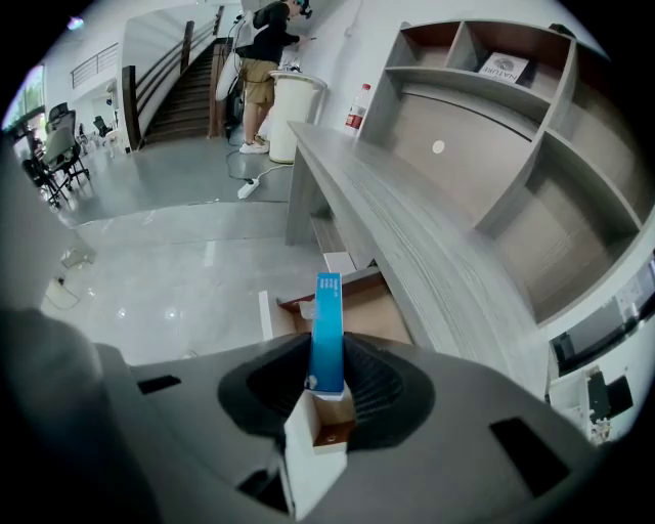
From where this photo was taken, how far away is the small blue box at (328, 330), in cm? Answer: approximately 9.9 cm
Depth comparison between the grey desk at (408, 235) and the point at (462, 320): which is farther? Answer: the grey desk at (408, 235)
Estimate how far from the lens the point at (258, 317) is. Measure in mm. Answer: approximately 691 mm
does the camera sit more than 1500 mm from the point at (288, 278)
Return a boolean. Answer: false
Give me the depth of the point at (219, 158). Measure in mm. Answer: approximately 1034 mm
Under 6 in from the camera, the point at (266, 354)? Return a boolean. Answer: true
